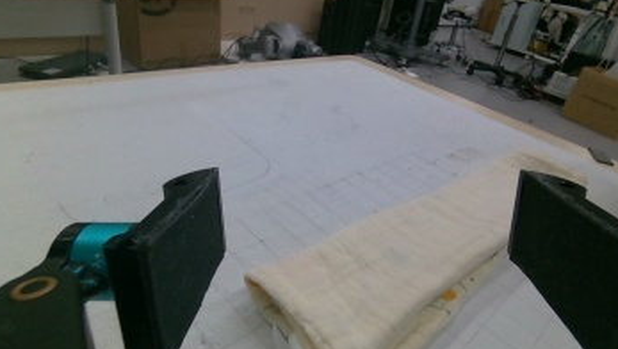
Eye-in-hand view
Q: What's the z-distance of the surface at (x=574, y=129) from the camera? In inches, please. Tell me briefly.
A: The surface at (x=574, y=129) lies at roughly 101.4 in from the camera.
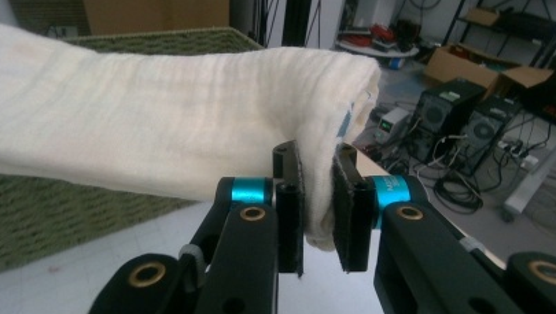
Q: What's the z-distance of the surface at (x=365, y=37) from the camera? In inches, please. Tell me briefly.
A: The surface at (x=365, y=37) lies at roughly 106.6 in from the camera.
